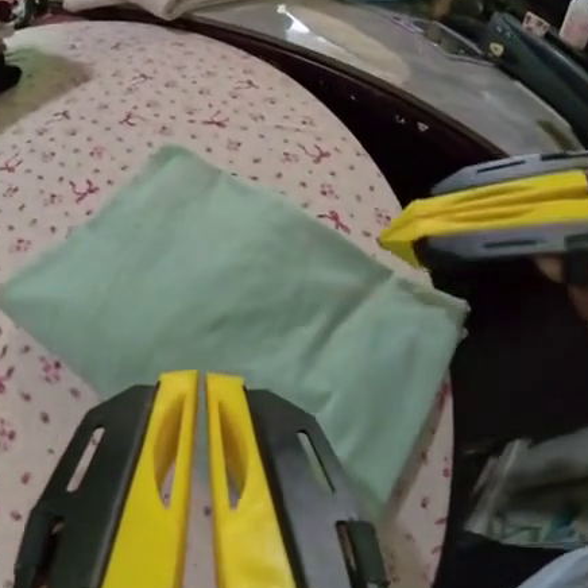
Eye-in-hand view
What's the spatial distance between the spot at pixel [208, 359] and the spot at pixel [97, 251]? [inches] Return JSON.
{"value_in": 4.6}
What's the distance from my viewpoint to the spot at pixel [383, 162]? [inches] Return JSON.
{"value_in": 21.9}
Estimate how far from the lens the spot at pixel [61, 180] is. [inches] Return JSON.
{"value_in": 13.1}
